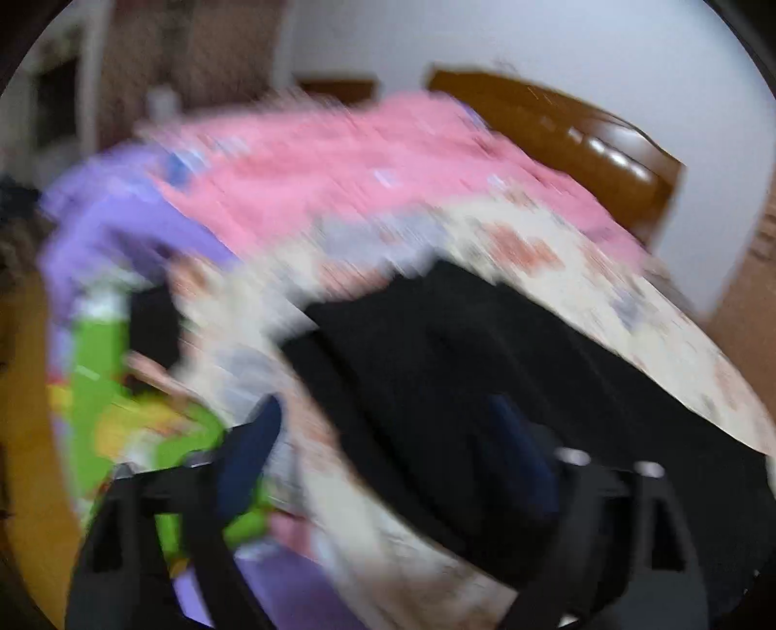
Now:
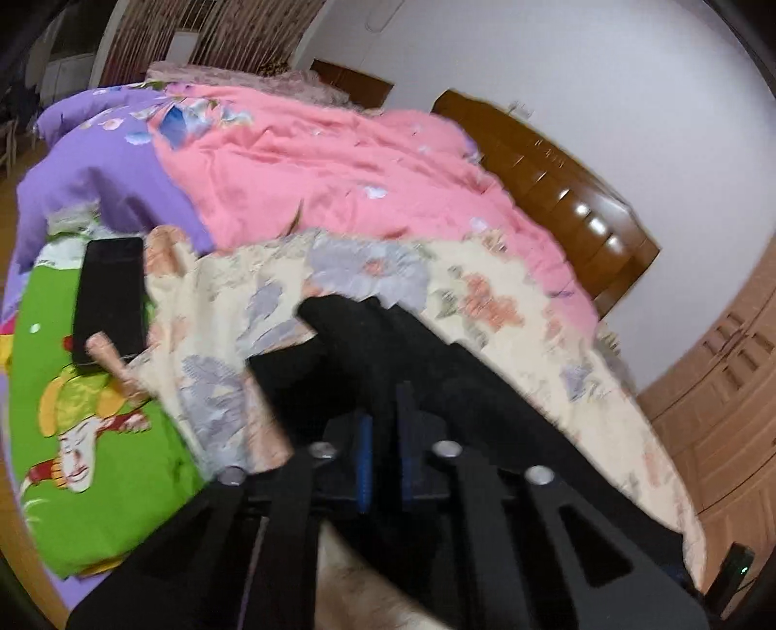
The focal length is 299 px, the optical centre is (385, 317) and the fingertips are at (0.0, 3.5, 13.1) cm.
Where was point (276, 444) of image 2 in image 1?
[312, 414]
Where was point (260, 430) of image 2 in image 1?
[295, 402]
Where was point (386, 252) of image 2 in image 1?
[403, 224]
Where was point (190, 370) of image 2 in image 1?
[229, 368]
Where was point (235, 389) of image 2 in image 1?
[269, 372]
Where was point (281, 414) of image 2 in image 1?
[313, 387]
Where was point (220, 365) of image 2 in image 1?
[257, 357]
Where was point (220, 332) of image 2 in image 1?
[252, 329]
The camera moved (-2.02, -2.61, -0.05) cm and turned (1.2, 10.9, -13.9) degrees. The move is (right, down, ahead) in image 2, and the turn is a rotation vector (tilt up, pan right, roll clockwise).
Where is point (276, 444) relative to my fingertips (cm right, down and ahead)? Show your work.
Match in image 1: (312, 414)
Lens distortion: too large to triangulate
Depth ≈ 14.7 cm
Right of the camera ≈ -6.1 cm
Down from the camera ≈ 7.0 cm
From the fingertips = (right, down, depth) − fingertips = (-6.1, 7.0, 14.7) − (0.0, 3.5, 13.1) = (-6.1, 3.5, 1.6) cm
Between the fingers? no
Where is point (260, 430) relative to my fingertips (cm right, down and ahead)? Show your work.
Match in image 1: (295, 402)
Lens distortion: too large to triangulate
Depth ≈ 14.8 cm
Right of the camera ≈ -7.0 cm
Down from the camera ≈ 6.3 cm
From the fingertips = (right, down, depth) − fingertips = (-7.0, 6.3, 14.8) − (0.0, 3.5, 13.1) = (-7.0, 2.8, 1.7) cm
Between the fingers? no
